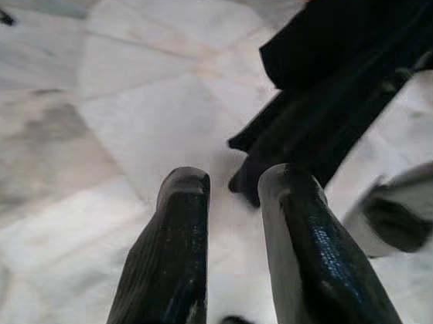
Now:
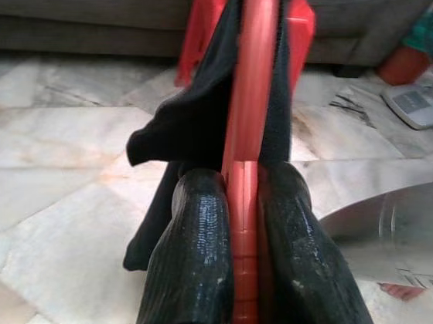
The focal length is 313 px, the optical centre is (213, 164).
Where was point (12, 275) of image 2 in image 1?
[107, 136]
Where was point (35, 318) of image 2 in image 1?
[119, 177]
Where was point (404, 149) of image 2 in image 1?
out of view
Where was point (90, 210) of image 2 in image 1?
[181, 99]
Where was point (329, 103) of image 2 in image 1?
out of view
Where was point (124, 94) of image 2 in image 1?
out of view
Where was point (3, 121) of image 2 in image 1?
out of view
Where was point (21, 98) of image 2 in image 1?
out of view
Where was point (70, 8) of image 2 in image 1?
out of view
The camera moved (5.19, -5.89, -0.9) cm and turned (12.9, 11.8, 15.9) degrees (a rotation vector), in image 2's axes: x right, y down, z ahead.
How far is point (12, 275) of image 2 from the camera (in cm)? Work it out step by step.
In image 1: (107, 136)
Lens distortion: small
With the camera's turn undone = (107, 136) rotated by (-12.9, -11.8, -15.9) degrees = (33, 250)
Parallax in y = 250 - 275 = -25 px
Pixels from centre = 250 - 164 = 86 px
Depth = (focal length · move down - pixels from centre · move ahead) / parallax = (313 · (-5.89) - 86 · (-0.9)) / (-25) = (-1843.57 - (-77.4)) / (-25) = -1766.17 / (-25) = 70.6 cm
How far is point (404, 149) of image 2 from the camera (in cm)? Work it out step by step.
In image 1: out of view, so can't triangulate
Depth by eye ≈ 124.4 cm
